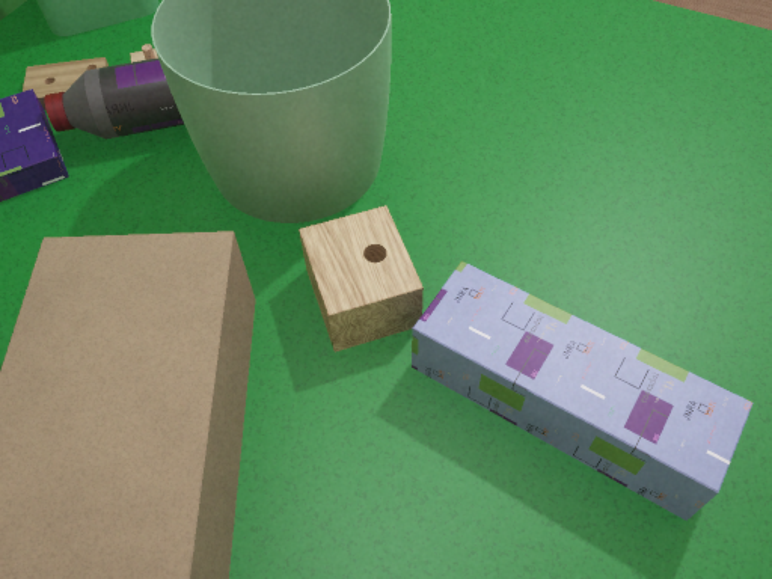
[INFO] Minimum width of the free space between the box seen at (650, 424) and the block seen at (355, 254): 1 centimeter
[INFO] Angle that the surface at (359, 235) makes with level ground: 0°
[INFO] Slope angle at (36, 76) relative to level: 1°
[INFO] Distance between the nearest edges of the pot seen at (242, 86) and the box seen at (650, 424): 11 centimeters
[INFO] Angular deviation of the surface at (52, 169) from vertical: 0°
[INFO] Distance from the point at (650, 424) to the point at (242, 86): 41 centimeters
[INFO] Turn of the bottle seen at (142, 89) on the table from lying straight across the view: 14°
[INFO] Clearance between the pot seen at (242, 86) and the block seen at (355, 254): 4 centimeters
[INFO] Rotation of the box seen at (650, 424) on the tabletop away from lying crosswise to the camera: 33°
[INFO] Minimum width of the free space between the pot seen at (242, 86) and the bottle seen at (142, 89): 1 centimeter
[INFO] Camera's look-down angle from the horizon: 56°
